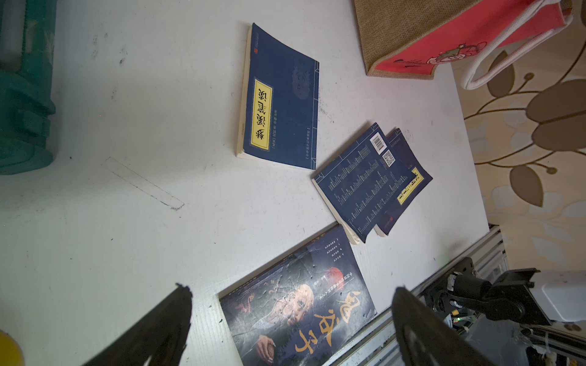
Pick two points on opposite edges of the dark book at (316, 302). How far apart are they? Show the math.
Physical size ≈ 20.6 cm
Edges: (238, 352), (361, 274)
Apparent size = √((361 - 238)² + (352 - 274)²) = 146 px
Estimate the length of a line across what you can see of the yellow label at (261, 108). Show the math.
Physical size ≈ 9.2 cm
Edges: (259, 147), (263, 83)
Apparent size = √((263 - 259)² + (147 - 83)²) = 64 px
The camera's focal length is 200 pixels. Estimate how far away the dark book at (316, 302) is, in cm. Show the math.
Depth = focal length × physical size / apparent size = 200 × 20.6 / 146 = 28.2 cm
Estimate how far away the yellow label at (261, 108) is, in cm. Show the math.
Depth = focal length × physical size / apparent size = 200 × 9.2 / 64 = 28.7 cm
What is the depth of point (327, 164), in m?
0.359
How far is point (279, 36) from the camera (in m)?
0.346
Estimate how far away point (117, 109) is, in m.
0.235
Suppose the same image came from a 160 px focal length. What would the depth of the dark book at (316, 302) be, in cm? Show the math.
Depth = focal length × physical size / apparent size = 160 × 20.6 / 146 = 22.6 cm
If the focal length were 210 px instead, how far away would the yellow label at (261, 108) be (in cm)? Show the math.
Depth = focal length × physical size / apparent size = 210 × 9.2 / 64 = 30.2 cm
